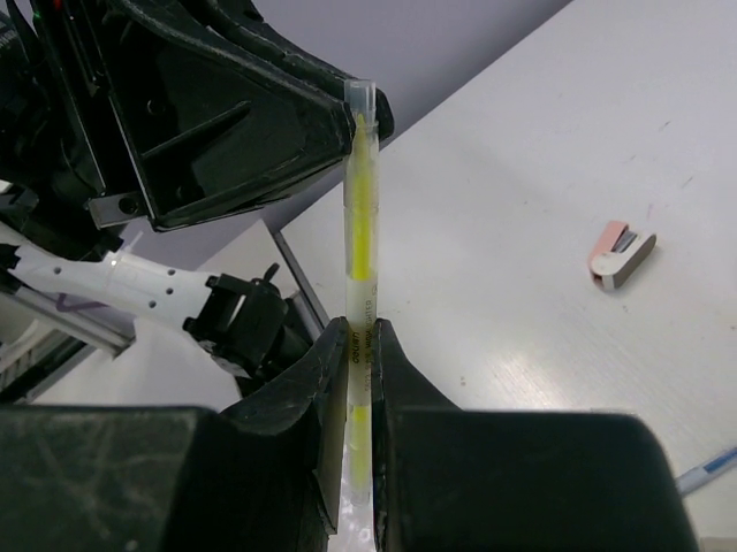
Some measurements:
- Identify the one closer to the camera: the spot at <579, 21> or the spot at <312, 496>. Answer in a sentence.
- Depth-wise, of the spot at <579, 21> and the spot at <312, 496>, the nearer is the spot at <312, 496>.
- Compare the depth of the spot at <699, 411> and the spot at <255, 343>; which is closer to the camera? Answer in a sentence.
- Of the spot at <699, 411> and the spot at <255, 343>, nearest the camera position is the spot at <699, 411>.
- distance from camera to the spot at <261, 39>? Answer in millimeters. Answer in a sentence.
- In this image, the depth of the spot at <261, 39> is roughly 148 mm.
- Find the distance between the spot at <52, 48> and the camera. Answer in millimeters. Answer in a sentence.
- The camera is separated from the spot at <52, 48> by 152 mm.
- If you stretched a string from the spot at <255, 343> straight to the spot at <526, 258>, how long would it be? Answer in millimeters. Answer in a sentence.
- Going straight from the spot at <255, 343> to the spot at <526, 258> covers 289 mm.
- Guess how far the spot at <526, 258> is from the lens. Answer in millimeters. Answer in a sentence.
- From the viewpoint of this photo, the spot at <526, 258> is 475 mm away.
